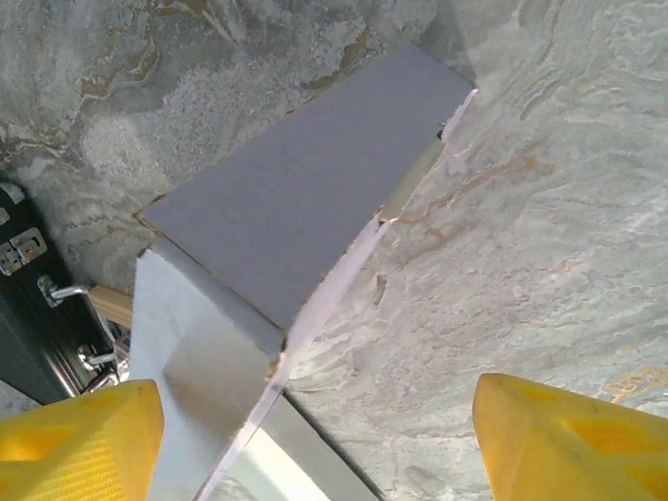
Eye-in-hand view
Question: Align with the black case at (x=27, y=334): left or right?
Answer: The black case at (x=27, y=334)? left.

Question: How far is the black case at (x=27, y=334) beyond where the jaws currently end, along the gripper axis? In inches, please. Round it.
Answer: About 10 inches.

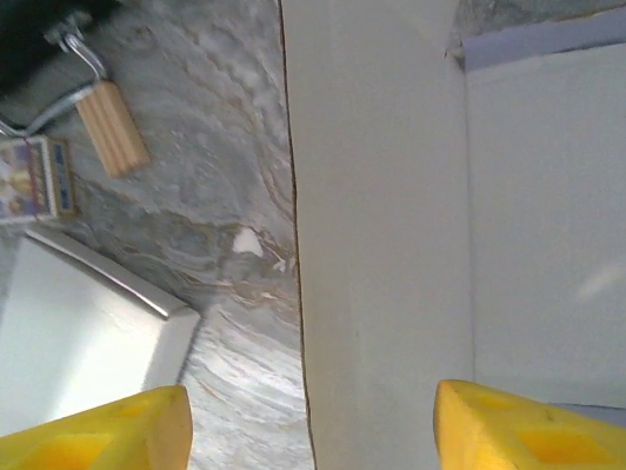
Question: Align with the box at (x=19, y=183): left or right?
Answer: The box at (x=19, y=183)? left.

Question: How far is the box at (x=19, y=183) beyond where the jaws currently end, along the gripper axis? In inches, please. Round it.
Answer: About 10 inches.

